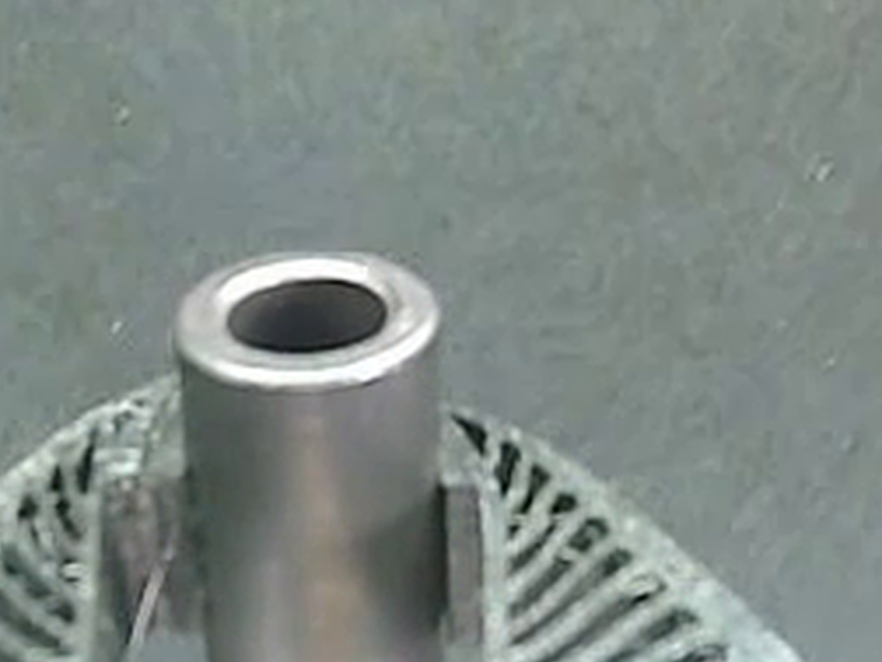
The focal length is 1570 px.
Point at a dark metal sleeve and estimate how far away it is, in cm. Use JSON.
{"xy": [309, 530], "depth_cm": 11.3}
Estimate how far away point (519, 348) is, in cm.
25.3
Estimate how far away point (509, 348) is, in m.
0.252
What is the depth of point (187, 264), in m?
0.235
